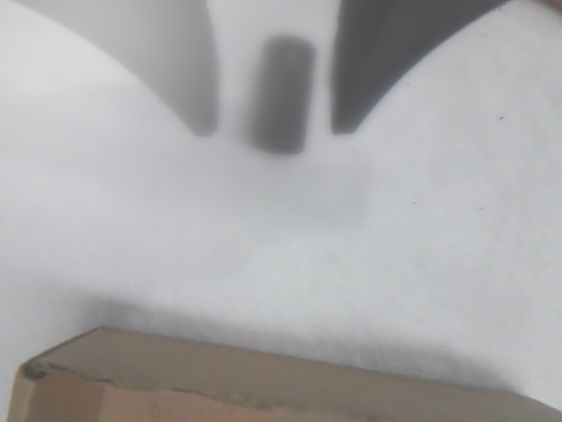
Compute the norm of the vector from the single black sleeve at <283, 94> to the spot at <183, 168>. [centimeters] about 4.4cm
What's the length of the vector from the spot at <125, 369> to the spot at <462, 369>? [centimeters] about 11.5cm
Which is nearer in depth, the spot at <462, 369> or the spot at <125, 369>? the spot at <125, 369>
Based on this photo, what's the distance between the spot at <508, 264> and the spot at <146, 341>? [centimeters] about 12.9cm
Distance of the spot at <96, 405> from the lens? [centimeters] about 13.8cm
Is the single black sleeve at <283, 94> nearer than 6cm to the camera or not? no
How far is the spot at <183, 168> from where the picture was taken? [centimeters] about 15.3cm
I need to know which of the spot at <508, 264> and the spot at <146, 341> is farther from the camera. the spot at <508, 264>
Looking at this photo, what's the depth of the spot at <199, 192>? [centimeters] about 15.2cm
